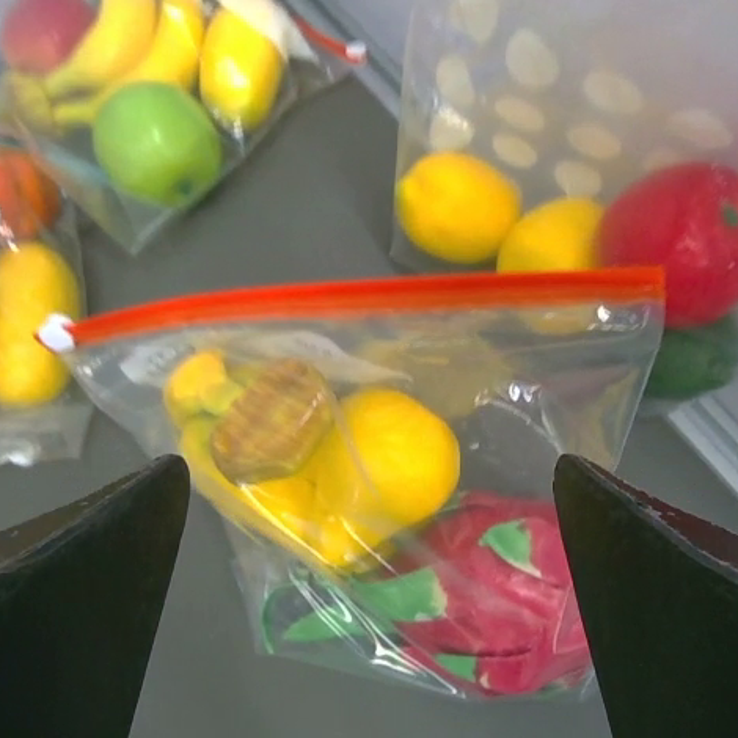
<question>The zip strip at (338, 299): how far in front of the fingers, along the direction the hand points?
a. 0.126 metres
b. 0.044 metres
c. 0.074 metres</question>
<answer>c</answer>
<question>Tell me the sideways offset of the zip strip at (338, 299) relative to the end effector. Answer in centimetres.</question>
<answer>Left: 1.2 centimetres</answer>
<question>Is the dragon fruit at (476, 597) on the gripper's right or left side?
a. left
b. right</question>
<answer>b</answer>
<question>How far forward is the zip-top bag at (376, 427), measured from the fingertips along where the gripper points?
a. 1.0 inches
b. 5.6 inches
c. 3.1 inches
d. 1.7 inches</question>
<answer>c</answer>
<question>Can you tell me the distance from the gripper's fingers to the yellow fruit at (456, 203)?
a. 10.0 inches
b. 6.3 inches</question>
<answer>a</answer>
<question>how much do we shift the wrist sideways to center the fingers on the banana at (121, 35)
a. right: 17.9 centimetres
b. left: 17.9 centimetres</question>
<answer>b</answer>
